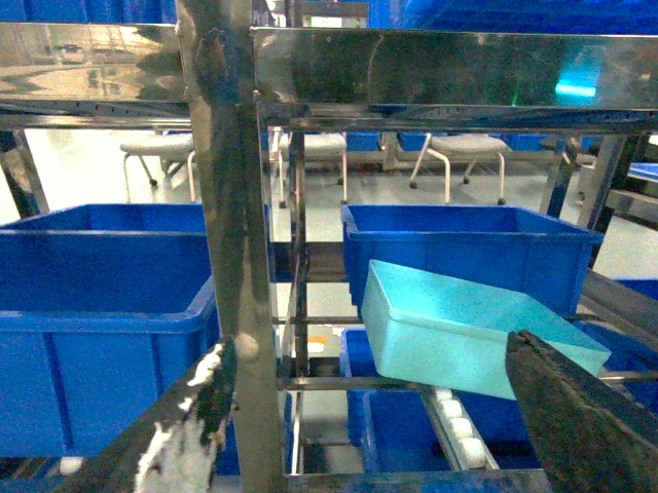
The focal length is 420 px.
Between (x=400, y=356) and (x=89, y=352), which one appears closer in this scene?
(x=89, y=352)

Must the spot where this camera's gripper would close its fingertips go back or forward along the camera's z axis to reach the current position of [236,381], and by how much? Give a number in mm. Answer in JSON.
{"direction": "forward", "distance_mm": 206}

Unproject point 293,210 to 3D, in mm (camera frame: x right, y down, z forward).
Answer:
(-102, -109, 985)

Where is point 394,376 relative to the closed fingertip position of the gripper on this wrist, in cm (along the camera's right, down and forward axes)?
(6.9, 14.1, 46.4)

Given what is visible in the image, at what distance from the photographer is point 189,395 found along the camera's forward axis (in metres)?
0.07

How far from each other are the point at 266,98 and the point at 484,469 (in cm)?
44.2

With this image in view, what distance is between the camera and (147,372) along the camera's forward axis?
398 mm

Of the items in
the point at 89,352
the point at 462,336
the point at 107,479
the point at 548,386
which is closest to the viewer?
the point at 107,479

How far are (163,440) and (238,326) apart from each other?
220 mm

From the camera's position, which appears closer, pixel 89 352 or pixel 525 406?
pixel 525 406

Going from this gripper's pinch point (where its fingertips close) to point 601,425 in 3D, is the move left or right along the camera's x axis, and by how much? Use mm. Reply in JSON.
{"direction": "right", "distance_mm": 37}

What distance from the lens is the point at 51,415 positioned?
1.349ft

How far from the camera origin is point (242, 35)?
20.8 centimetres

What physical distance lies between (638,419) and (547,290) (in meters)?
0.83

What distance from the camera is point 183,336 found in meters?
0.39

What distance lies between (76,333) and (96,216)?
0.77 meters

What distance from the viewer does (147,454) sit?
64 mm

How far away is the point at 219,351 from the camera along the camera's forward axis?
0.09 meters

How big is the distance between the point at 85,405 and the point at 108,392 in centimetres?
2.9

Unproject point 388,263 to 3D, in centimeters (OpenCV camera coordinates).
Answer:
(9.3, 1.4, 75.6)

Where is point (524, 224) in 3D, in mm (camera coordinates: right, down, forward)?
(477, -80, 1055)

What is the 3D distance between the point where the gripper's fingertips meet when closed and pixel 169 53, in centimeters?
19.9

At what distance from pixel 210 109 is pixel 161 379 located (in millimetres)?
291

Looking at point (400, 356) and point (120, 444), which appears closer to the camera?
point (120, 444)

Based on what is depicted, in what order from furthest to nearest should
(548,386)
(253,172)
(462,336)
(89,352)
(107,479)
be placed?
(462,336), (89,352), (253,172), (548,386), (107,479)

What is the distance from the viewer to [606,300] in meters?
0.87

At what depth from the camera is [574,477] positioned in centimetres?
7.8
